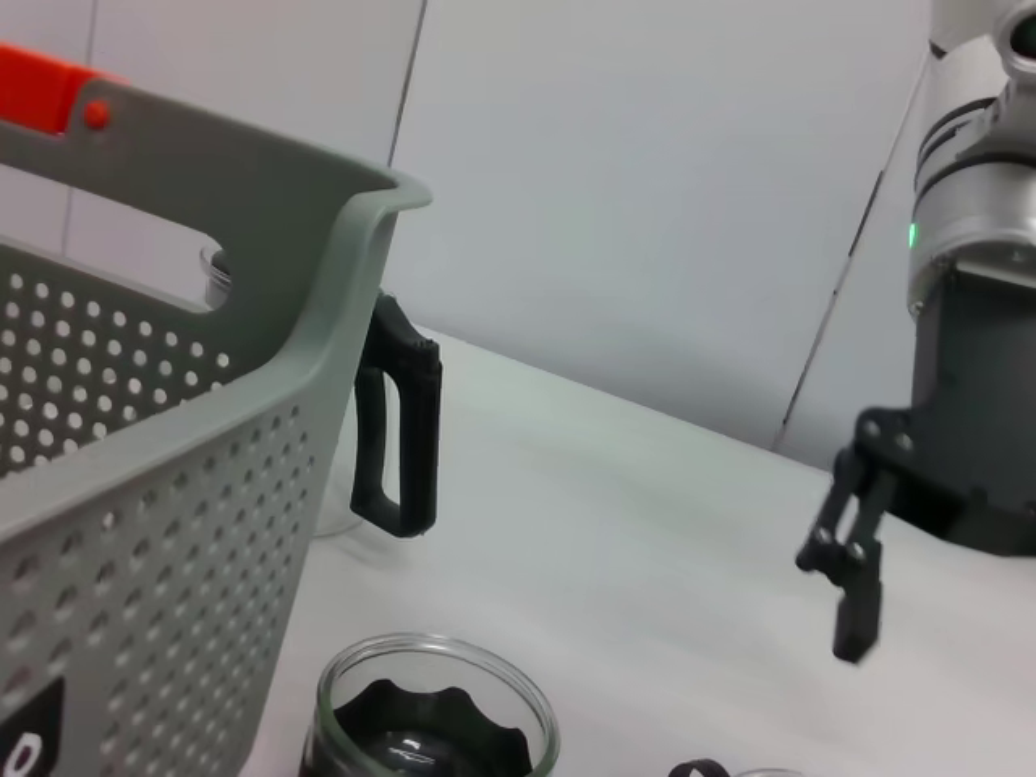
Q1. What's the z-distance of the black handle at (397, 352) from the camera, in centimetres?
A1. 43.5cm

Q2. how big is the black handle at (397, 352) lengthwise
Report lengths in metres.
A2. 0.105m

